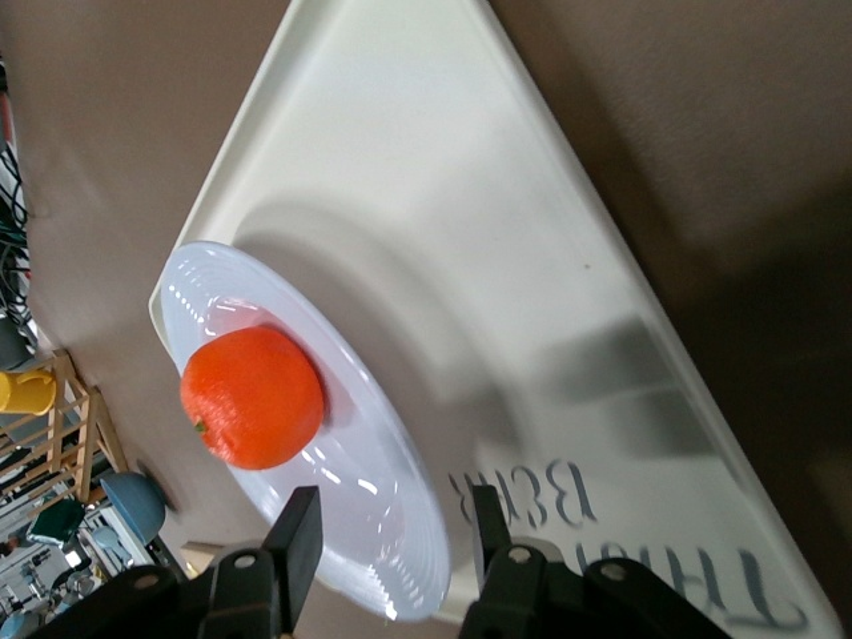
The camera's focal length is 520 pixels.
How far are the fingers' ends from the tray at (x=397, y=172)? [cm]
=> ~11.4 cm
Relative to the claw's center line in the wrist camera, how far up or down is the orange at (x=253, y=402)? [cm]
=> Up 1.2 cm
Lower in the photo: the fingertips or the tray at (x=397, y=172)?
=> The fingertips
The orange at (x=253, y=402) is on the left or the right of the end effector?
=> Left
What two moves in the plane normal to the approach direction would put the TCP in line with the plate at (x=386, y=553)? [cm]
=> Left 1.2 cm; down 8.3 cm
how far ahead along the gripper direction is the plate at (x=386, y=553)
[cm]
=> ~11.3 cm
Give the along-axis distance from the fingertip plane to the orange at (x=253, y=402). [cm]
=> ~8.3 cm
